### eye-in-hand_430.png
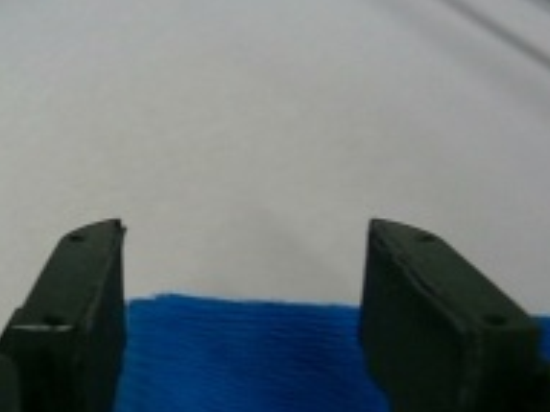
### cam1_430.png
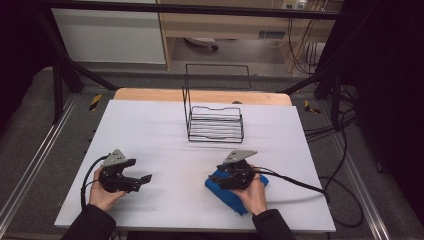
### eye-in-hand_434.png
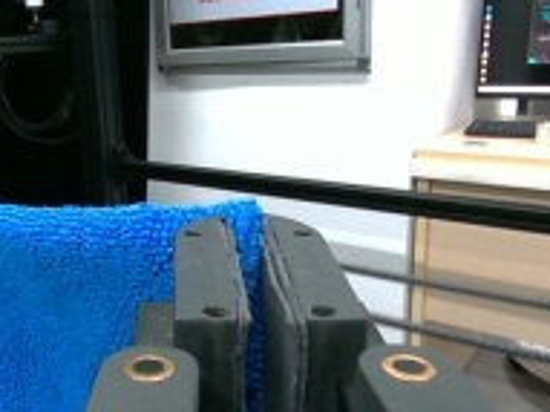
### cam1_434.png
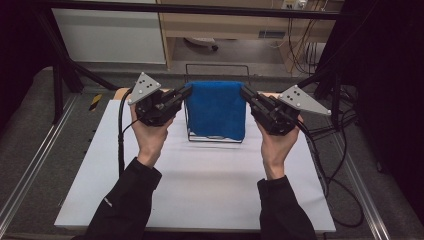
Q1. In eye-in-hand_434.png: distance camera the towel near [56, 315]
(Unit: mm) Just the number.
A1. 164

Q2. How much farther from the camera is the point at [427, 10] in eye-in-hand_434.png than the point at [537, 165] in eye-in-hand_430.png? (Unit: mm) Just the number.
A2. 1327

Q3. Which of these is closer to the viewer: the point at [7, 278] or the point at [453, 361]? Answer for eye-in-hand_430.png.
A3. point at [453, 361]

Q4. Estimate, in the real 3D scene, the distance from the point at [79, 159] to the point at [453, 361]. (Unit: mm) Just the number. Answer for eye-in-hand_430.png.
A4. 141

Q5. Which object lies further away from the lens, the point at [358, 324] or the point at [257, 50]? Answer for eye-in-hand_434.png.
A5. point at [257, 50]

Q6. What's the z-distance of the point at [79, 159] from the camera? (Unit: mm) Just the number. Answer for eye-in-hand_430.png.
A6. 187

